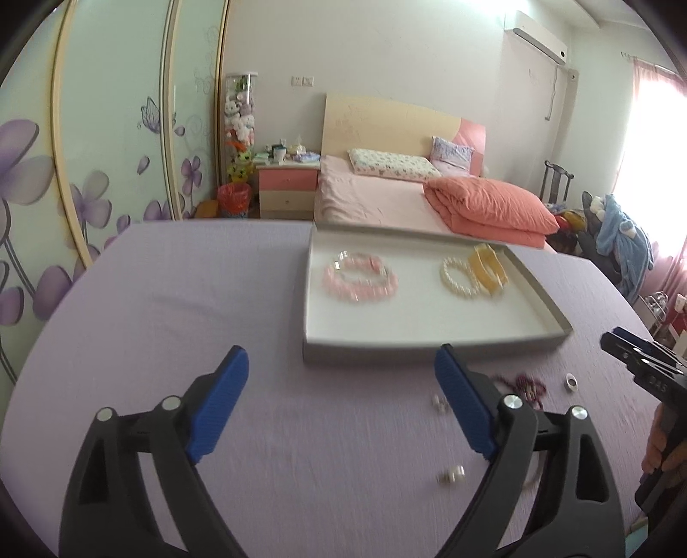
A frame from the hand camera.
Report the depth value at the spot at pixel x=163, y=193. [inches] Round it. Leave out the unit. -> 46
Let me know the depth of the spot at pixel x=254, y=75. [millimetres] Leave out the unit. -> 1462
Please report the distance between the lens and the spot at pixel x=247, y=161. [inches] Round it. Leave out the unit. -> 70
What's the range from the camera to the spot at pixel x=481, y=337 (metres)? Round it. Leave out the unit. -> 0.26
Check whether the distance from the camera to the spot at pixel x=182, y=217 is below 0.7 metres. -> no
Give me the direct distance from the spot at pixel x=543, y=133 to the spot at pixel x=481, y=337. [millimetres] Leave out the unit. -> 3171
